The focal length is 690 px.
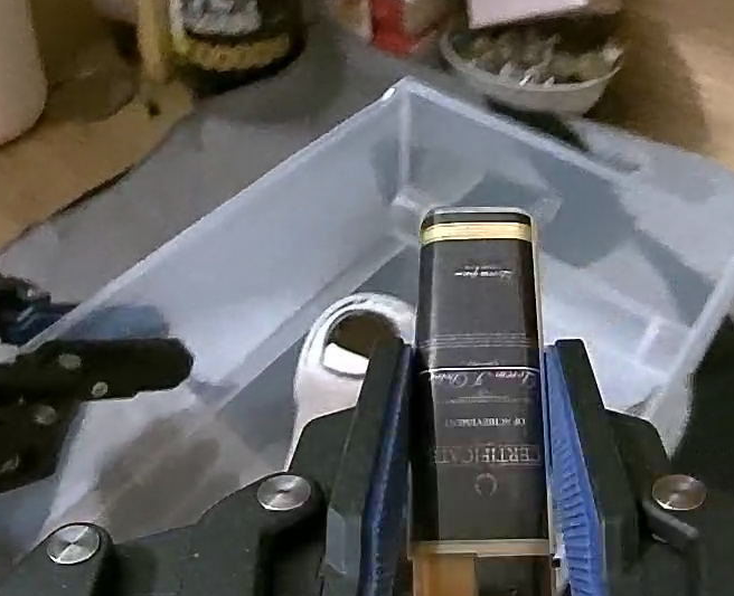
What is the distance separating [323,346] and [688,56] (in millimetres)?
299

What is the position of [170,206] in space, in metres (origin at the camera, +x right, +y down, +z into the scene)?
(-0.103, -0.045, 0.350)

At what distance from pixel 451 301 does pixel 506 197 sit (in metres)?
0.173

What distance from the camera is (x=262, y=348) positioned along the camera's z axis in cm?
28.7

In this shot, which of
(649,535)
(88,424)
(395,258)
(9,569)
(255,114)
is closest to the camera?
(649,535)

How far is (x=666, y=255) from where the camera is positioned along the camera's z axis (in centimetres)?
24.6

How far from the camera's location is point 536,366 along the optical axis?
0.385ft

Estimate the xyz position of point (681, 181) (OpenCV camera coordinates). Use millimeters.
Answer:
(171, -61, 345)

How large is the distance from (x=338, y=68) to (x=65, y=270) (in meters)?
0.194

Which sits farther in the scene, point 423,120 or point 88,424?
point 423,120

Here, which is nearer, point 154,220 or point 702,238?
point 702,238

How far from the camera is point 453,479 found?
110 millimetres

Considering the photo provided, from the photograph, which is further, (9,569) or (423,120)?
(423,120)

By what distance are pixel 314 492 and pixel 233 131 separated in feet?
1.051

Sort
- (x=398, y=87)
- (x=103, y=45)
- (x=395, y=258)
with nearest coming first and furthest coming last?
(x=398, y=87) < (x=395, y=258) < (x=103, y=45)

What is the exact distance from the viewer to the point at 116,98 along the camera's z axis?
44.1 cm

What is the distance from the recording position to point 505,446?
112 mm

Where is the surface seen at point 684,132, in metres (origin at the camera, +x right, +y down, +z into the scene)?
(0.205, -0.105, 0.406)

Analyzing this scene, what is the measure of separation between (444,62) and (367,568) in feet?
1.156

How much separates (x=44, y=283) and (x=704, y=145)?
0.398 meters

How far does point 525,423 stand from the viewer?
113mm

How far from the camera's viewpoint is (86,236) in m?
0.337

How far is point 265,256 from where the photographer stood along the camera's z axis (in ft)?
0.871
